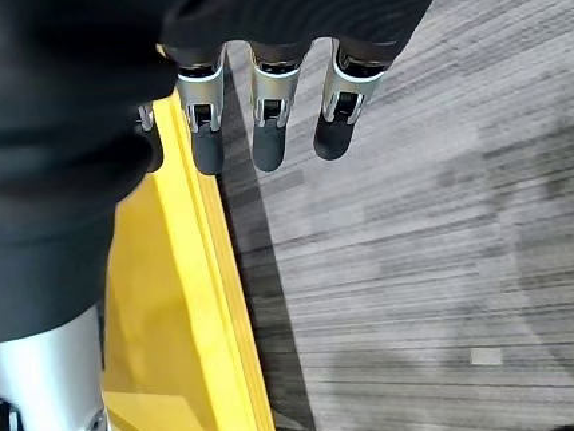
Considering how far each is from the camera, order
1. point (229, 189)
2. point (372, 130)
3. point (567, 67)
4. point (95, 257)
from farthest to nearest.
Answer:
point (229, 189)
point (372, 130)
point (567, 67)
point (95, 257)

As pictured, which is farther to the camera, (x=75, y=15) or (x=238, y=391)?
(x=238, y=391)

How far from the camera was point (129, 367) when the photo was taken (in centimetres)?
72.1

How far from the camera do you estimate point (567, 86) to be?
516mm

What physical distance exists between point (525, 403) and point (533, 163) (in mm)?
304

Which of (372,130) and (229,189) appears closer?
(372,130)

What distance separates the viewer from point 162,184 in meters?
0.591

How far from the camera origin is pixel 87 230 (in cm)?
6.1

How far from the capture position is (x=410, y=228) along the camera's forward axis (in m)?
0.612

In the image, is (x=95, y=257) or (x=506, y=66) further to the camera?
(x=506, y=66)

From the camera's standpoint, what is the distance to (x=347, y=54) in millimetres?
133

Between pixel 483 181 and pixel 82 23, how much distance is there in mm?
582

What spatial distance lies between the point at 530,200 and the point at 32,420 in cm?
58.1

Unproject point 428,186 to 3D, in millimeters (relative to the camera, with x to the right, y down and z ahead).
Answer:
(189, -38, 593)

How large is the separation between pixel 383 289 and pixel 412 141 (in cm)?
21.8

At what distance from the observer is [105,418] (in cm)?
8.5

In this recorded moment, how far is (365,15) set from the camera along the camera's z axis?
83 millimetres

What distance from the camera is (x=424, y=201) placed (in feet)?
1.964

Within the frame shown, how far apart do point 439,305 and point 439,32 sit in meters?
0.359

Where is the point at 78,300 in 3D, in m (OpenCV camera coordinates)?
(-0.034, 0.014, 0.066)

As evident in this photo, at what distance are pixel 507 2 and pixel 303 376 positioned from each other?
2.032ft

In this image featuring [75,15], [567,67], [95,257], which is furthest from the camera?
[567,67]

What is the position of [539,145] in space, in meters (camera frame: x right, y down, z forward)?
(0.294, -0.081, 0.533)
